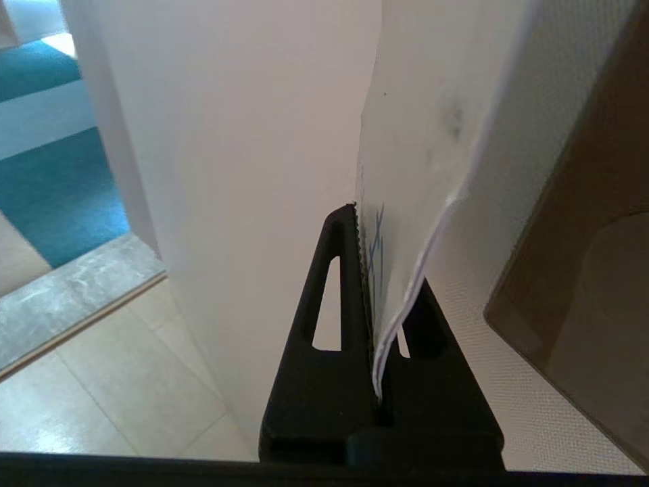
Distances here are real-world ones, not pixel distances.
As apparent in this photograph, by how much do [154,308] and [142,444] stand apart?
0.36 m

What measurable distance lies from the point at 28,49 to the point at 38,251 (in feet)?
5.48

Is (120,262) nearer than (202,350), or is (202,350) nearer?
(202,350)

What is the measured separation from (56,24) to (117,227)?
1897 mm

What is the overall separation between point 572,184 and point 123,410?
106.4 cm

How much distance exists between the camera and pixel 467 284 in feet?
0.63

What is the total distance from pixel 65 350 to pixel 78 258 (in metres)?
0.31

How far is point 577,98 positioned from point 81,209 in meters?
1.57

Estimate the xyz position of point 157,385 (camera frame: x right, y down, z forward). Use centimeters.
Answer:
(-39.0, 33.5, 100.2)

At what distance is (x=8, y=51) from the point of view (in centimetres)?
228.5

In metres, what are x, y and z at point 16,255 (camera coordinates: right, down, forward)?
(-0.917, 0.036, 1.265)

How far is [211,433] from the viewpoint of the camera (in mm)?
927

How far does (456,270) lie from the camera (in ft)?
0.64

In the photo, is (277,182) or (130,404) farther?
(130,404)

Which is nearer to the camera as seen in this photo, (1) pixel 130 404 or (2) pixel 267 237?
(2) pixel 267 237

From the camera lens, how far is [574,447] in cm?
17.4

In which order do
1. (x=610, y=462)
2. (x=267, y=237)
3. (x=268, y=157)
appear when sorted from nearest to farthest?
(x=610, y=462)
(x=268, y=157)
(x=267, y=237)

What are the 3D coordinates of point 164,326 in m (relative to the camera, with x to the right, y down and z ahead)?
(-0.416, 0.217, 1.116)

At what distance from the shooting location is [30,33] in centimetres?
240.3

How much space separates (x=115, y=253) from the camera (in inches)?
50.36

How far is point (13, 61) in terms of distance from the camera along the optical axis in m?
2.20

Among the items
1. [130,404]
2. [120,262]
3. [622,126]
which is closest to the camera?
[622,126]

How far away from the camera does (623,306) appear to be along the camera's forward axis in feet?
0.39
